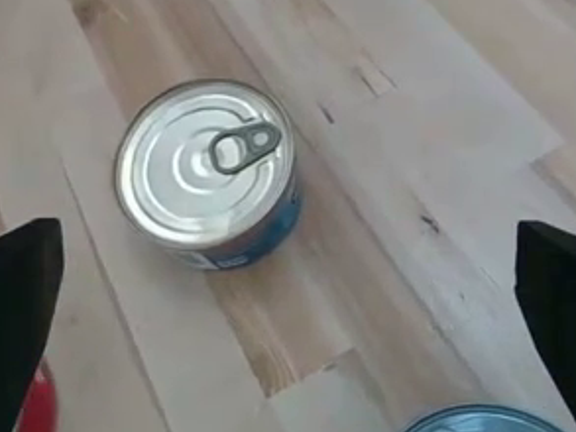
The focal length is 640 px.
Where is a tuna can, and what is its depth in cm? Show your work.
Position in the image: (203, 163)
Endpoints: (208, 81), (208, 268)
Size in the image = 268 - 81 = 187 px
Real size ≈ 8.8 cm
Depth = focal length × real size / size in the image = 640 × 8.8 / 187 = 30.1 cm
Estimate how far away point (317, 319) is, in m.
0.29
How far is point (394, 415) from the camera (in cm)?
25.9
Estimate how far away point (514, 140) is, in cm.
30.0
